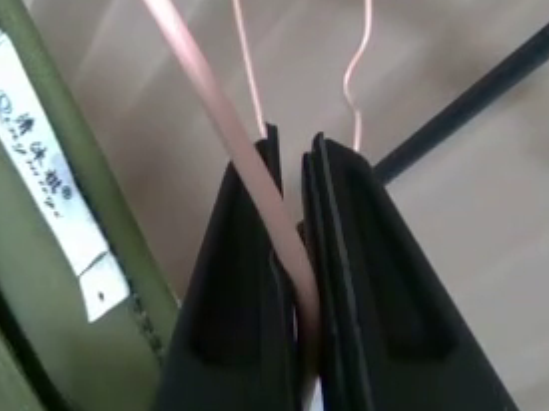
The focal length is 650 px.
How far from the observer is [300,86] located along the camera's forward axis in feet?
2.658

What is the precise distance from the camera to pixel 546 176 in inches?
33.19

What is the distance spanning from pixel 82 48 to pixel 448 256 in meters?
0.607

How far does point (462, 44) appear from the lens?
0.716 m

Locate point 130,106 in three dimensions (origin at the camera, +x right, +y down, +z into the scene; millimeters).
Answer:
(-196, -135, 877)

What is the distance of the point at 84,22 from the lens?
2.592ft

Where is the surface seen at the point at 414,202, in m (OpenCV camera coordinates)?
(0.197, -0.004, 0.921)

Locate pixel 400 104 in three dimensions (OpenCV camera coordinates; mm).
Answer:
(154, -123, 795)

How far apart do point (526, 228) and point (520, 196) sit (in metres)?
0.066

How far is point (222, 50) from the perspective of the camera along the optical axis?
0.794m

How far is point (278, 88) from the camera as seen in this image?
81.7 cm

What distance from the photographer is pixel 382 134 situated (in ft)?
2.744

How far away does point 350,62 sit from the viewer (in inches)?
29.99

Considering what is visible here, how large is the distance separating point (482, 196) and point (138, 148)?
0.487 meters

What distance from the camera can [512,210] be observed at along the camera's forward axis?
904 millimetres
